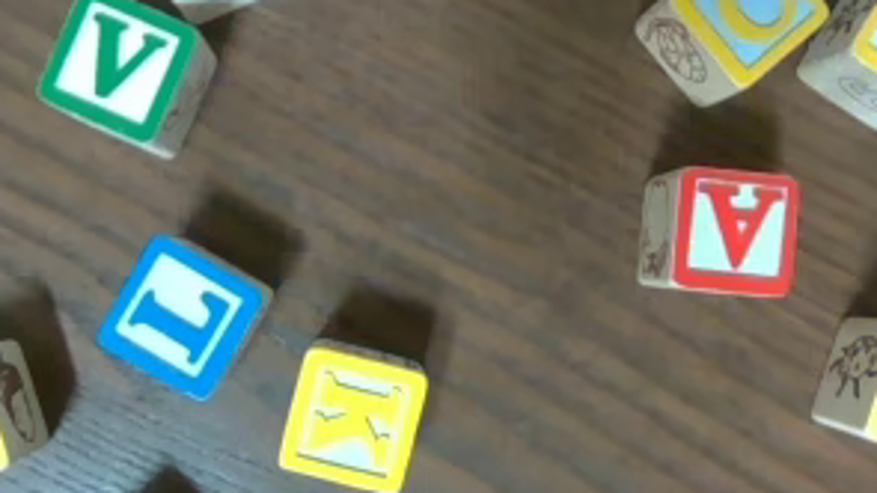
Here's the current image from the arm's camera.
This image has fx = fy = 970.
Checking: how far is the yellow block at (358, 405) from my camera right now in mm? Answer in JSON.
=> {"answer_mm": 228}
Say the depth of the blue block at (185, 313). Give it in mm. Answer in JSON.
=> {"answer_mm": 227}
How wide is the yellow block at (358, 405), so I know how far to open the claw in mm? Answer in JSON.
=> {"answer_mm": 30}
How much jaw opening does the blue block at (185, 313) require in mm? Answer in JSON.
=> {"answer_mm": 31}
